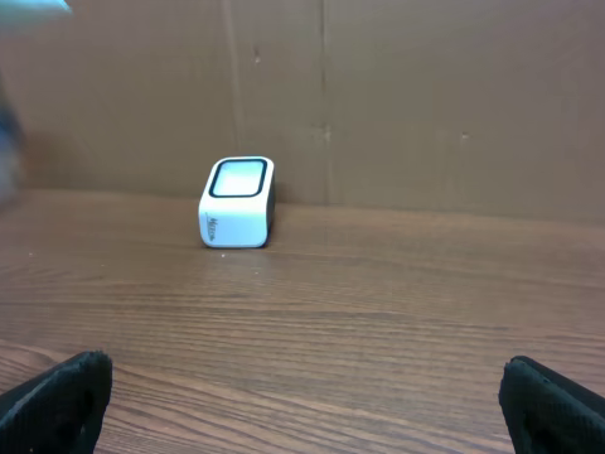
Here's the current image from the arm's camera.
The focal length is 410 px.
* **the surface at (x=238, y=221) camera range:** 519 millimeters.
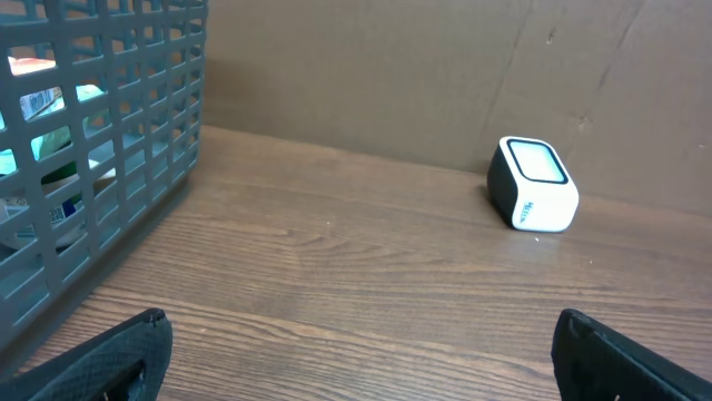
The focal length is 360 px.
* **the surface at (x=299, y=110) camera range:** 606 millimeters.
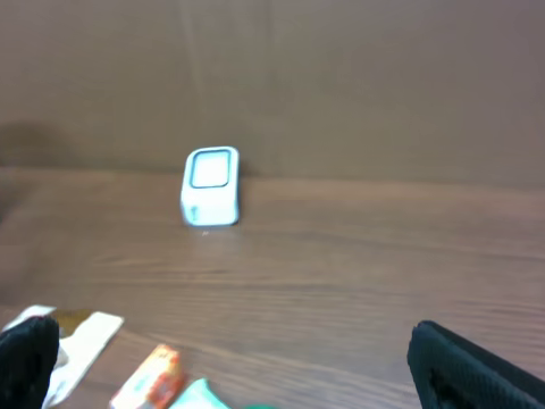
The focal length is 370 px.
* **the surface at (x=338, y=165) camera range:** 683 millimeters.
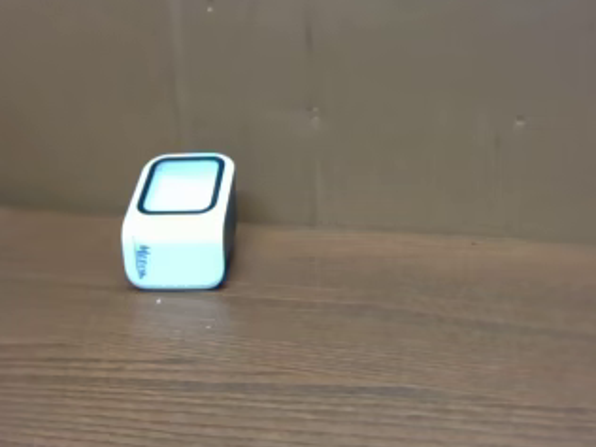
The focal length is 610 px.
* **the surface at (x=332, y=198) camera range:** 637 millimeters.
